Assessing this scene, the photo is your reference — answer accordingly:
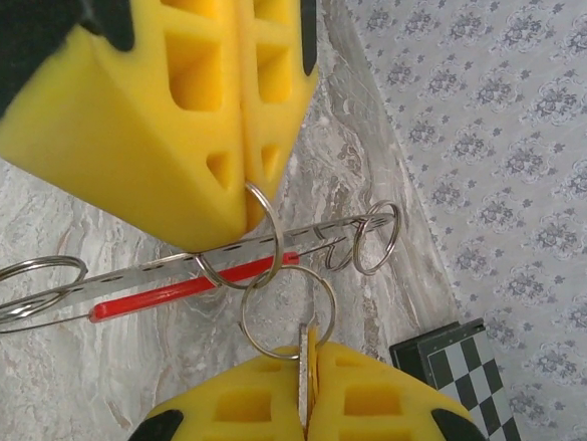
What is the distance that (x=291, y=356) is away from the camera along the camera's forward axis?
3.35 inches

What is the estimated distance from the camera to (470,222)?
63.0 centimetres

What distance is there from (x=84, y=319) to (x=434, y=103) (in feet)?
1.97

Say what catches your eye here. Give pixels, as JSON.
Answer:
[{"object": "small split ring", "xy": [277, 241]}, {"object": "red-and-grey keyring", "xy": [171, 290]}]

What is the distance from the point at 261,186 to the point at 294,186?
0.41 m

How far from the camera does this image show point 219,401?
0.07 metres

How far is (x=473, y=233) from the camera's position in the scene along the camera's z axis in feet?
2.06

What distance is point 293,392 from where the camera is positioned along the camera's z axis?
71mm

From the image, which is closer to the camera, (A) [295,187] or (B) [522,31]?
(A) [295,187]

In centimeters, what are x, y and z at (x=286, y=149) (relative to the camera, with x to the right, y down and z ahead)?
(-0.1, -1.4, 7.7)

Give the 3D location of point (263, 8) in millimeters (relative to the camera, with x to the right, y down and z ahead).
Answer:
(-6, -40, 73)

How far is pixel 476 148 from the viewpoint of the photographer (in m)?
0.61

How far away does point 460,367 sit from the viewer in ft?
1.65

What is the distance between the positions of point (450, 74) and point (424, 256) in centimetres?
30.0

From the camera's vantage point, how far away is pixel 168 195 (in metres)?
0.06

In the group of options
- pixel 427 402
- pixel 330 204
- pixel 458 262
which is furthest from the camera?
pixel 458 262

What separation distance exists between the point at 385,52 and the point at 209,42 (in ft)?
2.42
